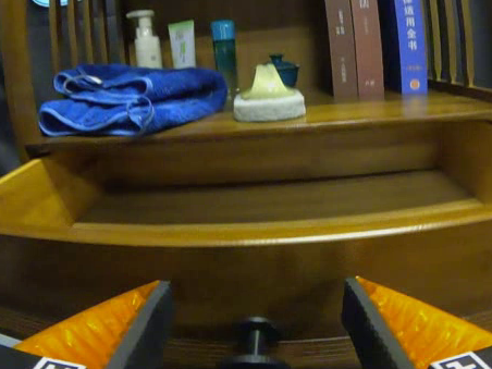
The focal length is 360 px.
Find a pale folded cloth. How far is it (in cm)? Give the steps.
Position in the image: (269, 98)
Endpoints: (237, 95), (297, 89)
Apparent size = sqrt((297 - 237)^2 + (95 - 89)^2) = 60 px
Actual size: about 6.3 cm
Distance from the camera = focal length * actual size / apparent size = 360 * 6.3 / 60 = 37.8 cm
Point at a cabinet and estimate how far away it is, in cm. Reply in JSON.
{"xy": [262, 10], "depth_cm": 62.0}
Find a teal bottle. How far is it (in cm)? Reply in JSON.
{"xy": [224, 53], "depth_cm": 55.8}
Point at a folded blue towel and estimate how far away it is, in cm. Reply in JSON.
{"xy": [130, 100], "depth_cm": 34.6}
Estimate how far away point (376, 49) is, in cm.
46.8
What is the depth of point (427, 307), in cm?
10.3
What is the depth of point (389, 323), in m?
0.099
